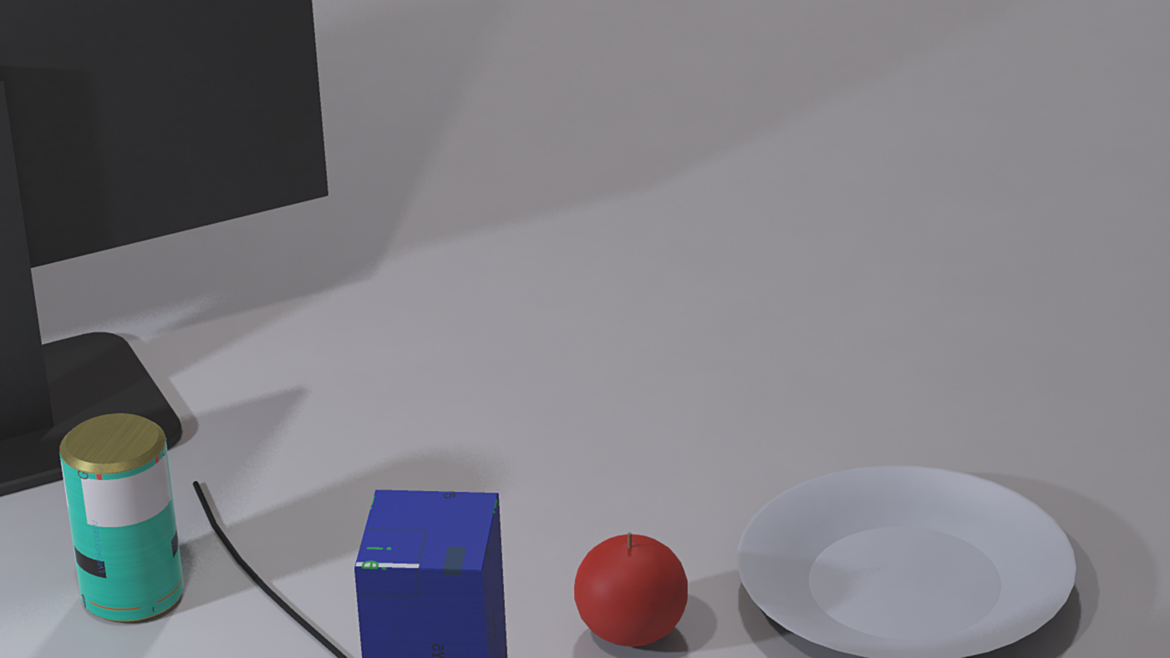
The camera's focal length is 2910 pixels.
Operator: What's the z-distance of the spot at pixel (1016,368) from the camera, in m? Format: JSON
Robot: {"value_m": 2.09}
Operator: How much distance separates the camera from the plate at (906,563), in m? Format: JSON
Robot: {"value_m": 1.88}
Operator: What distance separates the spot at pixel (791,344) from the camera, in m? Format: JSON
Robot: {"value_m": 2.13}
Operator: How far is the can at (122,517) from where the picture was taken, in m? Format: JSON
Robot: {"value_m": 1.81}
Operator: Estimate how far the plate at (906,563) lies from the can at (122,517) in the physical scene. Report lengths in m. Format: JSON
Robot: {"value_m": 0.50}
Operator: So how far is the spot at pixel (791,344) from the spot at pixel (995,544), in m? Format: JSON
Robot: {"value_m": 0.29}
Operator: What's the camera depth reading for the spot at pixel (966,585), in m? Format: JSON
Robot: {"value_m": 1.86}
